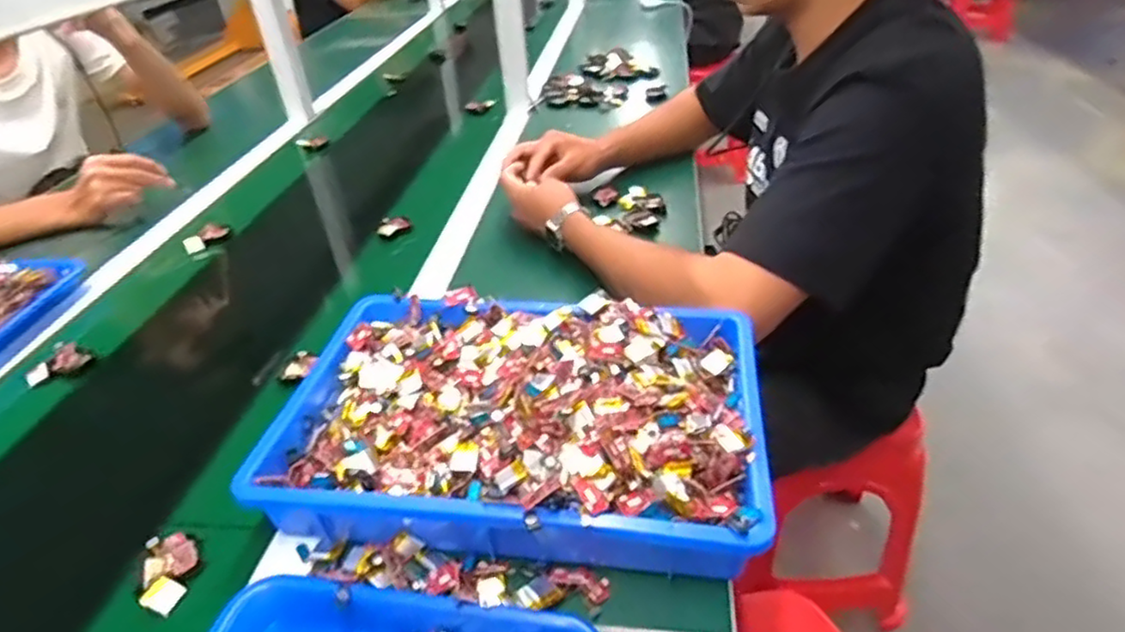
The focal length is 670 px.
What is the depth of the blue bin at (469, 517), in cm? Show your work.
Edge pixels: (235, 472), (774, 527)
Real size: about 43.7 cm
Size in pixels = sqrt((774 - 235)^2 + (527 - 472)^2) = 542 px
Distance from the camera = focal length * real size / size in pixels = 670 * 43.7 / 542 = 54.0 cm
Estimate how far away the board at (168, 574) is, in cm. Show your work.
Edge pixels: (178, 531), (163, 617)
Real size: about 6.3 cm
Size in pixels = sqrt((178 - 163)^2 + (617 - 531)^2) = 87 px
Distance from the camera = focal length * real size / size in pixels = 670 * 6.3 / 87 = 48.5 cm
